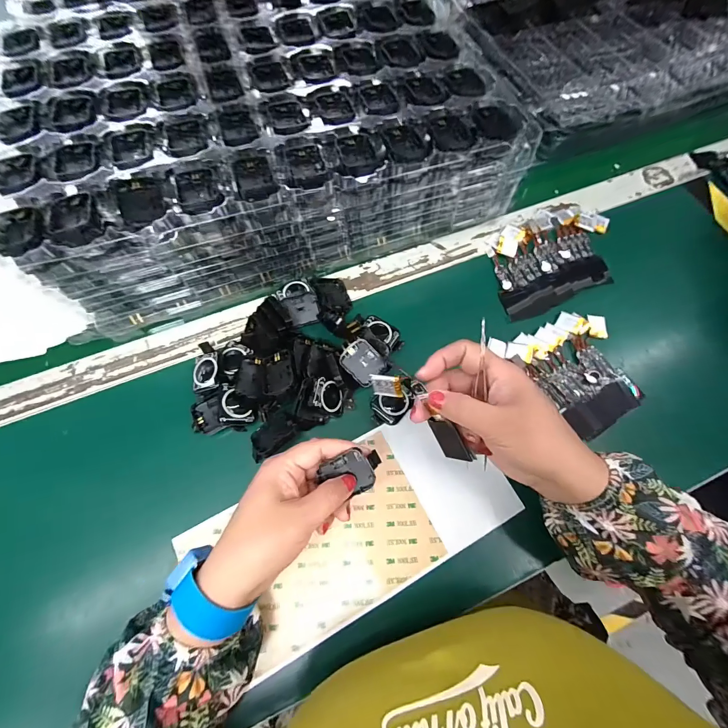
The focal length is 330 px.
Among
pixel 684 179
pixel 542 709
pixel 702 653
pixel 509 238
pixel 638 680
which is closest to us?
pixel 542 709

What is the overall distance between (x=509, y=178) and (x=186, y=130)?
1.029 ft

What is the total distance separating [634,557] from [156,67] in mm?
587

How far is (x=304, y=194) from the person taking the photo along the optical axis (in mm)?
289

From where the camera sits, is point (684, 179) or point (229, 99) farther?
point (684, 179)

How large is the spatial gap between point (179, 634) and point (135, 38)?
544mm

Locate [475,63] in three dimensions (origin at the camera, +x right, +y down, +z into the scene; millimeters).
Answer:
(152, -411, 458)

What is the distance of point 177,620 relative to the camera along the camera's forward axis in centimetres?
19.9

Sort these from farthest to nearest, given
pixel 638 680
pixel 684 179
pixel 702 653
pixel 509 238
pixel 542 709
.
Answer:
pixel 684 179
pixel 509 238
pixel 702 653
pixel 638 680
pixel 542 709

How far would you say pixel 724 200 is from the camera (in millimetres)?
426

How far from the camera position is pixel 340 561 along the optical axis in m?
0.28

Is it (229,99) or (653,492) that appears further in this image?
(229,99)

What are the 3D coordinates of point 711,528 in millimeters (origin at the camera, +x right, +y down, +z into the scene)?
(237, 112, 228)

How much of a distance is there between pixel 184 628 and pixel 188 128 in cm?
39.1

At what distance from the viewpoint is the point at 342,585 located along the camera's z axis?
0.28m

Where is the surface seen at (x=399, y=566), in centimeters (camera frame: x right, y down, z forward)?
(2.9, 17.0, 28.1)

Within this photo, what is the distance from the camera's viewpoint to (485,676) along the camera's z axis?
191 millimetres

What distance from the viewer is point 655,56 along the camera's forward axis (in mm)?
457

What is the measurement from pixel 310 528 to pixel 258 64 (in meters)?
0.44

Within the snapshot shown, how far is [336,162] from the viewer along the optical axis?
29.4 cm

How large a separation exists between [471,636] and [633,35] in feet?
2.45

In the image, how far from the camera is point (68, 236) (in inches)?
10.23

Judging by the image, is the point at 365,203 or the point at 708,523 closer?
the point at 708,523
